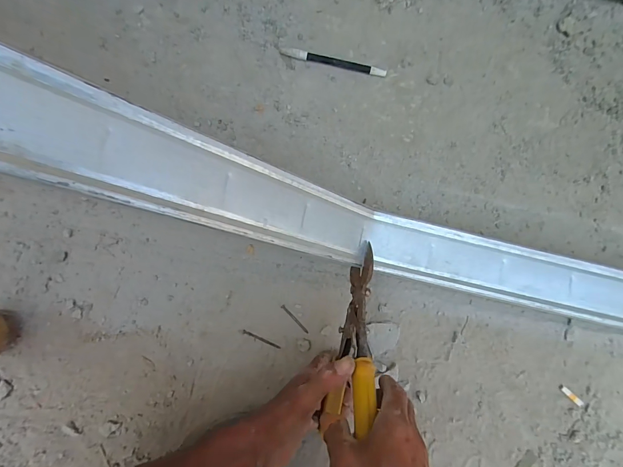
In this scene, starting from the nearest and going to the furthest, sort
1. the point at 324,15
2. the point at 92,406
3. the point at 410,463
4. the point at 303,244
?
the point at 410,463
the point at 303,244
the point at 92,406
the point at 324,15

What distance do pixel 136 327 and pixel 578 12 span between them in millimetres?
763

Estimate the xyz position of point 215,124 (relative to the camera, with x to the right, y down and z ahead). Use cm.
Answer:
(-12.7, -14.4, 44.6)

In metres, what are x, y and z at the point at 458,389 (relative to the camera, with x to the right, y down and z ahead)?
(0.197, 0.208, 0.453)

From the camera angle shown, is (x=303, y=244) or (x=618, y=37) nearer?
(x=303, y=244)

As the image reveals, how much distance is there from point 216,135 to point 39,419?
0.407 meters

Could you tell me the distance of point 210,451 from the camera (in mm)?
296

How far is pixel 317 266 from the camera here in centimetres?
44.9

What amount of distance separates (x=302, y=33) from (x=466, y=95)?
0.798 ft

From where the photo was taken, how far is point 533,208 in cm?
48.0

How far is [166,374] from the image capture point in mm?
423

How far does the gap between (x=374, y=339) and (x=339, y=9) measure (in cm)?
45.0

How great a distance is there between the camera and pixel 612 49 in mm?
507

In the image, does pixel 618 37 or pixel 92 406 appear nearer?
pixel 92 406

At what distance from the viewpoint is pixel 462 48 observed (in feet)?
1.574

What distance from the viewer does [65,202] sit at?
42.1 cm

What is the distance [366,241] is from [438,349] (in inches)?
7.37

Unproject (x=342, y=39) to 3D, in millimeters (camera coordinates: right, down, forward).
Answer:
(43, -267, 466)

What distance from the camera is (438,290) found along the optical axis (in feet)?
1.511

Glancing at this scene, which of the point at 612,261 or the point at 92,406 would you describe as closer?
the point at 92,406

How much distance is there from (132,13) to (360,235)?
0.413m

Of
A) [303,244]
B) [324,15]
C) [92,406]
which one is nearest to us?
[303,244]

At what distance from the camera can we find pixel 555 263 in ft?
1.379
